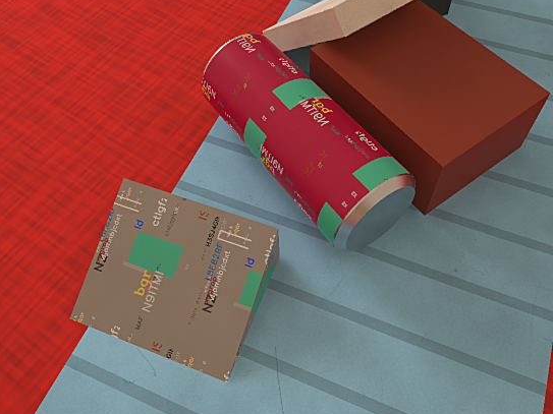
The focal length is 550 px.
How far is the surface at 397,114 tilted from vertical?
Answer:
90°
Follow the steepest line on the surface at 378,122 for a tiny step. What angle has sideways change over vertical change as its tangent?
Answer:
0°
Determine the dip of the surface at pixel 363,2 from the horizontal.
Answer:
47°
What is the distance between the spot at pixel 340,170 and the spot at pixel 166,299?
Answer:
107 millimetres
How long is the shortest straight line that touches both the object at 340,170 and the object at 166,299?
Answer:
19 millimetres
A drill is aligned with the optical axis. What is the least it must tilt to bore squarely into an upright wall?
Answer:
59°
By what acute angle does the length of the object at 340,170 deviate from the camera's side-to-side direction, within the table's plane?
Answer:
55°
